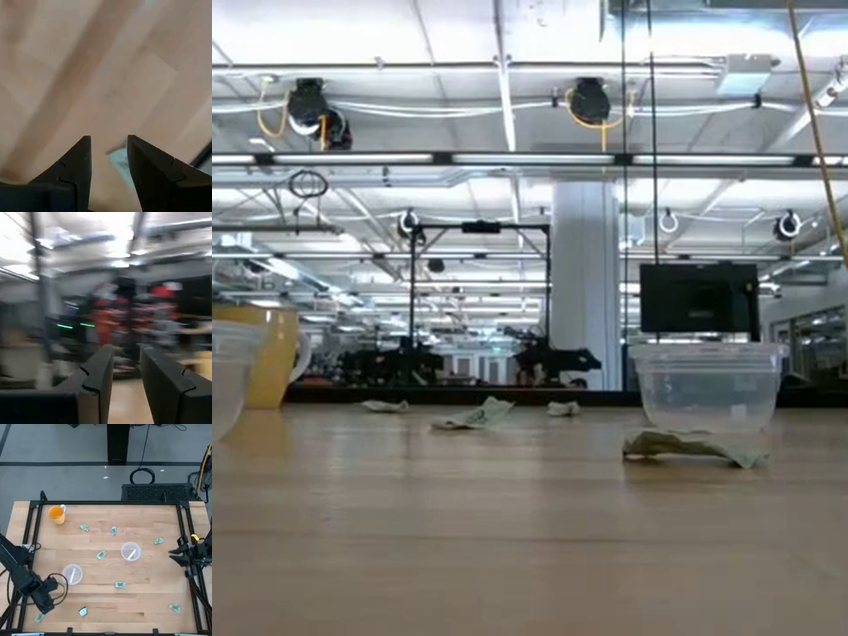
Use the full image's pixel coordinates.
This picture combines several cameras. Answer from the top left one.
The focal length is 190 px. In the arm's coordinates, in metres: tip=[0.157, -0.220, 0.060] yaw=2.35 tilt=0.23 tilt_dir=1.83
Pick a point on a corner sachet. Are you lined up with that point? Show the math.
Corner sachet: at (117, 160)
Spot straight below the gripper: (87, 97)
Error right in the picture ≈ 0.030 m
Error up in the picture ≈ -0.073 m
Picture right, in the arm's axes = (cos(yaw), sin(yaw)) = (cos(2.35), sin(2.35)) = (-0.703, 0.711)
Picture up, in the arm's axes = (-sin(yaw), cos(yaw)) = (-0.711, -0.703)
Move = error right × picture right + error up × picture up = 0.030 × (-0.703, 0.711) + (-0.073) × (-0.711, -0.703) = (0.031, 0.073) m
New position = tip + move = (0.157, -0.220) + (0.031, 0.073) = (0.188, -0.147) m
Distance to move = √(0.031² + 0.073²) = 0.079 m
Lined up (within 0.02 m)? 0.079 ≥ 0.02, so no
